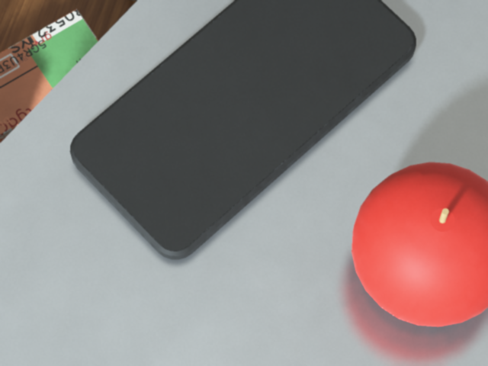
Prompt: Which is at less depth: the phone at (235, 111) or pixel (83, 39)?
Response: phone at (235, 111)

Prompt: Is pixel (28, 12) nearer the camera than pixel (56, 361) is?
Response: Nope.

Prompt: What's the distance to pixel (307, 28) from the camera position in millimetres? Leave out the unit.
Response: 739

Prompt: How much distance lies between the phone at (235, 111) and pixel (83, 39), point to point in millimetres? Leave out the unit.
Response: 659

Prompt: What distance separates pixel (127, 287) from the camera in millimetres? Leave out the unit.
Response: 707

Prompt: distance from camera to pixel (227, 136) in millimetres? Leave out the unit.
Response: 722

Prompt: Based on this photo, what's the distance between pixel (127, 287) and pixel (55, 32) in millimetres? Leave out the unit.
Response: 689

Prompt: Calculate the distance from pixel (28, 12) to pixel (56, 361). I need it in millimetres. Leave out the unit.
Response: 800

